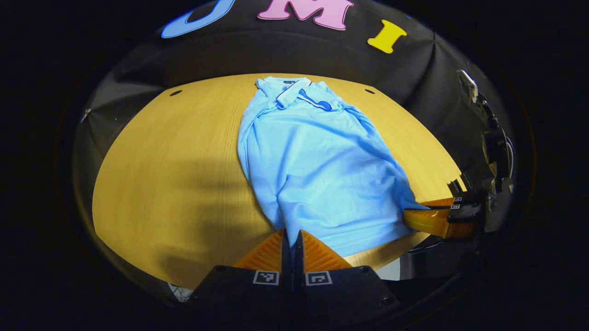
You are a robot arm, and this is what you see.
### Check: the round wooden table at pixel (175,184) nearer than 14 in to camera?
Yes

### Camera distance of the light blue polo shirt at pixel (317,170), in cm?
~19.9 cm

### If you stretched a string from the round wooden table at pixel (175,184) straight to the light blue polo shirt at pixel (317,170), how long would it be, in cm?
~20.5 cm

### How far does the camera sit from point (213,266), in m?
~0.106 m

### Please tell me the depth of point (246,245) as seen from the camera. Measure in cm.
~13.1 cm

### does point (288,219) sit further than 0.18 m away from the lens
No

